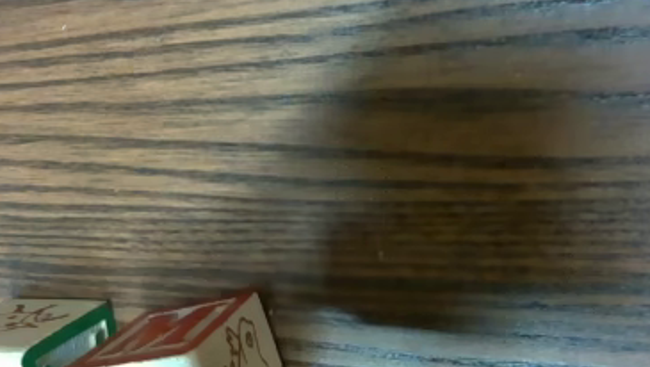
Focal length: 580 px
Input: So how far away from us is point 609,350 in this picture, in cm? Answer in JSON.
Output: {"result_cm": 10.4}
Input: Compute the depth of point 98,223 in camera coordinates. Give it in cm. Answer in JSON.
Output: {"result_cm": 12.5}
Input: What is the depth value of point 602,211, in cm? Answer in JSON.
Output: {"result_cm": 10.0}
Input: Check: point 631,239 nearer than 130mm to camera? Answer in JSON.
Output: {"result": true}
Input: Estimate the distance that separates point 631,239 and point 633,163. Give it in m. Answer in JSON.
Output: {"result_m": 0.013}
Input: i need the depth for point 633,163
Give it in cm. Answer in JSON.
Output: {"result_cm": 9.8}
